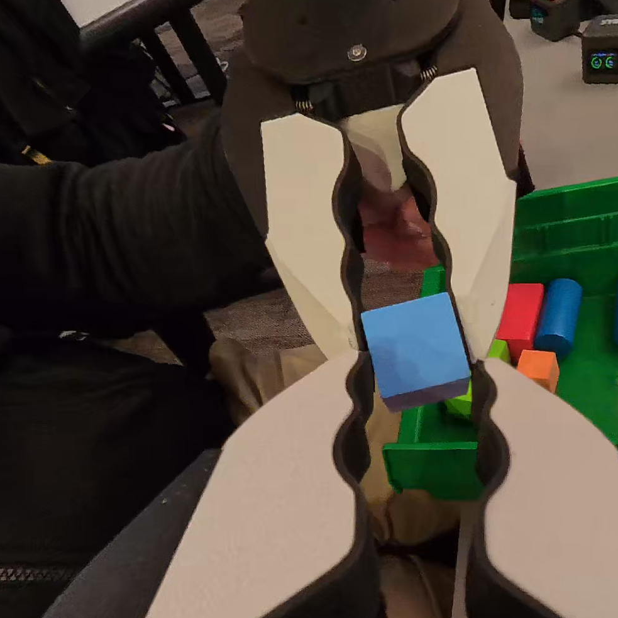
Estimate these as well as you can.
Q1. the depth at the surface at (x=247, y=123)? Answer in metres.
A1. 0.186 m, roughly.

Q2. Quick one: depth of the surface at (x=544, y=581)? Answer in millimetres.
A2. Around 59 mm.

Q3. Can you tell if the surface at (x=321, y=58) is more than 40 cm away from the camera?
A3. No.

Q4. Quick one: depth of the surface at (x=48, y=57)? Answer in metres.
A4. Roughly 1.449 m from the viewpoint.

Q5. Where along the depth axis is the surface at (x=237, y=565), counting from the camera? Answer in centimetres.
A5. Roughly 7.0 cm.

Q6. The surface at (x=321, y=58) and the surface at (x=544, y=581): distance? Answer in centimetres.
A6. Around 16.9 cm, point to point.

